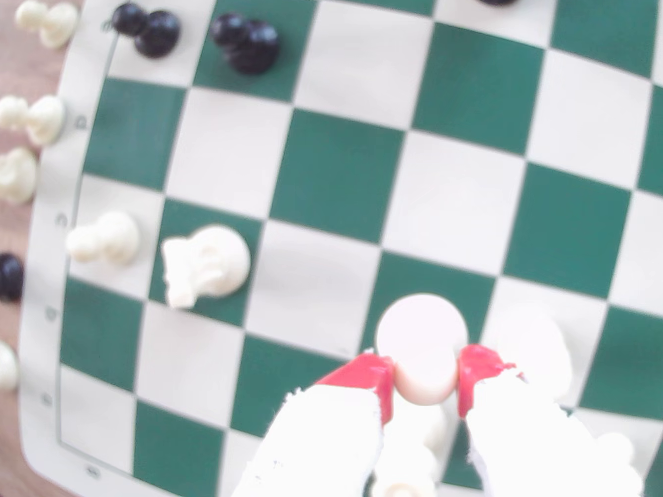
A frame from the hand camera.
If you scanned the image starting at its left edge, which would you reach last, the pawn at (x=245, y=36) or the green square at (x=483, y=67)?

The green square

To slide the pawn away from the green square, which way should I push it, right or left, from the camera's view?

Left

